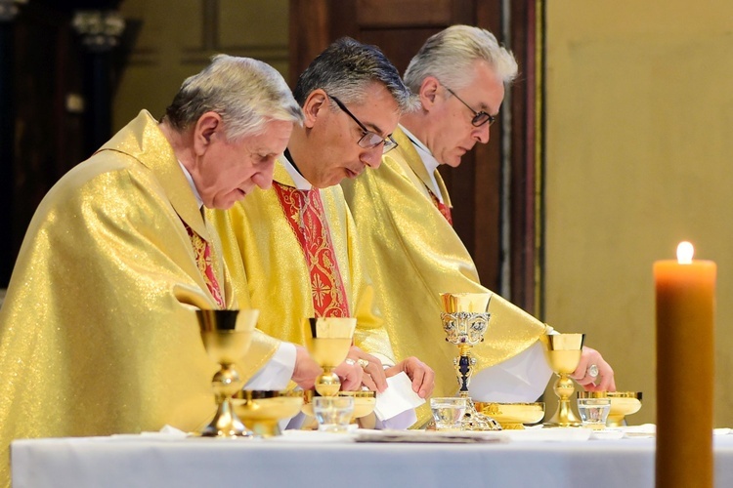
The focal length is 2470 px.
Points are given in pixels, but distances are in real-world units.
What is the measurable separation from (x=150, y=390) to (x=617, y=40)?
649cm

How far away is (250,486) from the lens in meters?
3.57

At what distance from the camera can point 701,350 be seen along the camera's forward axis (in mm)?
2798

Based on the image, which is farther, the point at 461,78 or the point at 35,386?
the point at 461,78

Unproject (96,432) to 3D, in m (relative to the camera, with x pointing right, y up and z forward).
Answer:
(-0.53, -0.37, 4.84)

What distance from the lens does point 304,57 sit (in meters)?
11.2

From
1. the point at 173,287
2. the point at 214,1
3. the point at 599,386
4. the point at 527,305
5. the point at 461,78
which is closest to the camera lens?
the point at 173,287

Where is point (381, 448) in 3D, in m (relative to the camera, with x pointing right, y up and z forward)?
(0.02, -0.29, 3.56)

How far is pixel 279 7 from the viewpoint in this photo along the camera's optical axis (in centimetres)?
1889

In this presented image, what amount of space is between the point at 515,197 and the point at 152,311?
6.38 metres

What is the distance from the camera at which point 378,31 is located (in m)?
11.1

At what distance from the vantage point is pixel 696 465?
9.33ft

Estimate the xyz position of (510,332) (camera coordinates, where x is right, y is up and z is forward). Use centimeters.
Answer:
(43, -26, 730)

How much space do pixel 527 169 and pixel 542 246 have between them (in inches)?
14.1

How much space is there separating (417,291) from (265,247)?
3.33ft

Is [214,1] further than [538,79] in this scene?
Yes

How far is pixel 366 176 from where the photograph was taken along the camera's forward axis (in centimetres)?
780

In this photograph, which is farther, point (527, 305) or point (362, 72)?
point (527, 305)

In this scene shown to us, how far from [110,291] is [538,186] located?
20.8 ft

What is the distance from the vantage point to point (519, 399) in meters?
7.33

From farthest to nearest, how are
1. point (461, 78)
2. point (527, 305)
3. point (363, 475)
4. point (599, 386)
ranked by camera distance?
point (527, 305), point (461, 78), point (599, 386), point (363, 475)

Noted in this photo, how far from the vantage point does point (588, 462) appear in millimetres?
3552

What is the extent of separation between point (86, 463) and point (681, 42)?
7.50m
